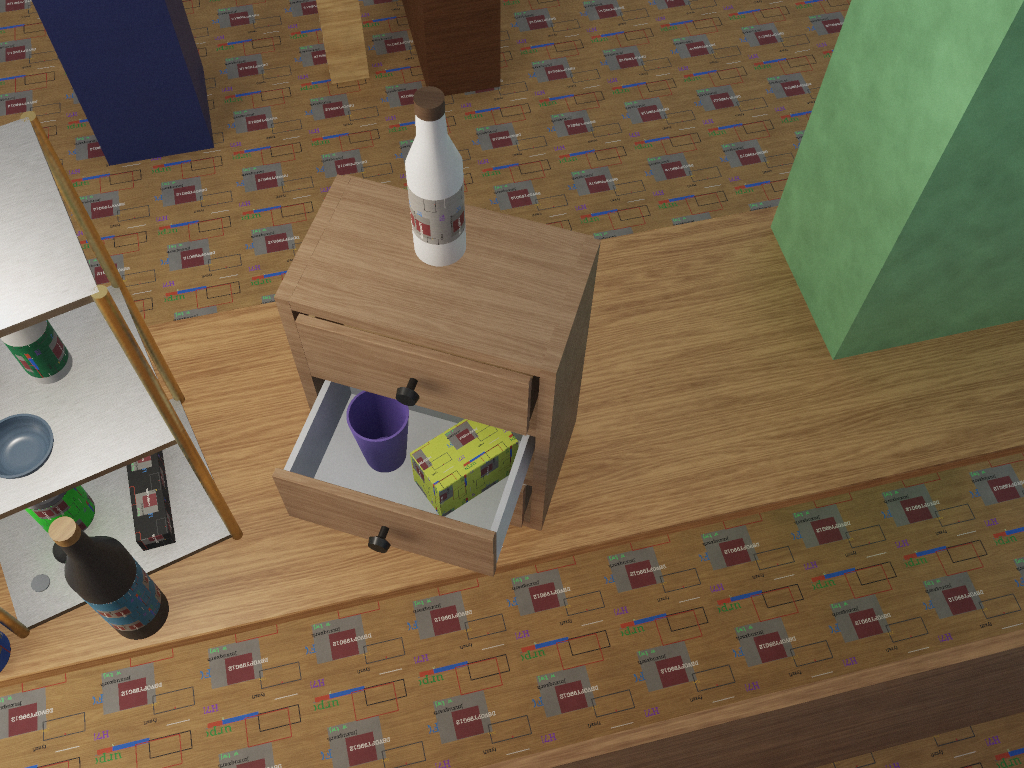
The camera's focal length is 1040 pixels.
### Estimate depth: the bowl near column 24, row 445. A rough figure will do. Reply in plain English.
About 1.2 m.

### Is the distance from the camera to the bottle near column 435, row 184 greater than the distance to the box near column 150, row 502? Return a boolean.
False

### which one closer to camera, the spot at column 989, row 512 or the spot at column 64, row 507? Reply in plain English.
Looks like the spot at column 64, row 507.

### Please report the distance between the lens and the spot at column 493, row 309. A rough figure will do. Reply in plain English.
Approximately 1.2 m.

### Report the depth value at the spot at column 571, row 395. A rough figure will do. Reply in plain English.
The spot at column 571, row 395 sits about 1.4 m away.

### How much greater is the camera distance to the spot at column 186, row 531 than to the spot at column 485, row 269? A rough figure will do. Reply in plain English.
by 0.3 m

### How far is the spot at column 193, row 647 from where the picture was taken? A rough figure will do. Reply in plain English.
Maybe 2.0 m.

